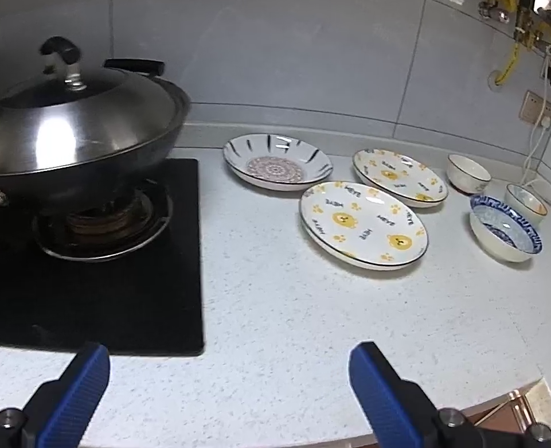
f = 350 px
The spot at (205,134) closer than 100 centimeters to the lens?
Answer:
Yes.
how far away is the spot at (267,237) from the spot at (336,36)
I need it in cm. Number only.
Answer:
39.7
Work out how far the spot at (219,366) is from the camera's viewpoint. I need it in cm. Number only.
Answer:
30.0
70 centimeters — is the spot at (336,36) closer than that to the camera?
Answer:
Yes.
